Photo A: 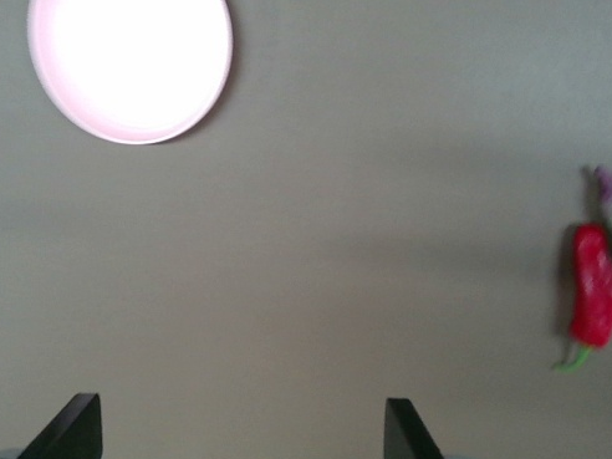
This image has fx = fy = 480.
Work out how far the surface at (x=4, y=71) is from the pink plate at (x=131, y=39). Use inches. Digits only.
5.8
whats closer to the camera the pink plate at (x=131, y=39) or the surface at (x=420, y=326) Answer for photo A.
pink plate at (x=131, y=39)
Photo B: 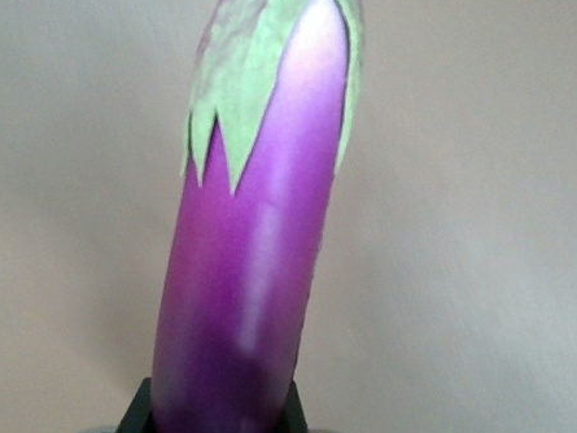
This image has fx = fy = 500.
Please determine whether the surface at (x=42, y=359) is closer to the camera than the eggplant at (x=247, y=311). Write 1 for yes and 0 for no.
0
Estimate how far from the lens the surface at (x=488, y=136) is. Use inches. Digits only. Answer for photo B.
10.7
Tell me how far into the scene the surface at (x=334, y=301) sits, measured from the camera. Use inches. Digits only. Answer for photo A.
21.9
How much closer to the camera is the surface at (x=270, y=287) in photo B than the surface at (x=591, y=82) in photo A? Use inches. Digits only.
15.2
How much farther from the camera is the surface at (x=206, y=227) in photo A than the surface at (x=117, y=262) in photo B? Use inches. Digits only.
10.1
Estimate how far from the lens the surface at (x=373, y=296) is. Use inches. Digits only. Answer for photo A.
21.8
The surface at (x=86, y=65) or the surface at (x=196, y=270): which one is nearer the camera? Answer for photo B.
surface at (x=196, y=270)
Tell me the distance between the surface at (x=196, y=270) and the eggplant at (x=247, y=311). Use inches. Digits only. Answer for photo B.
0.5
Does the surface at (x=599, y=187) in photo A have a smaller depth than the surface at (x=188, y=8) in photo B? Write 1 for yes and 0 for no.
0
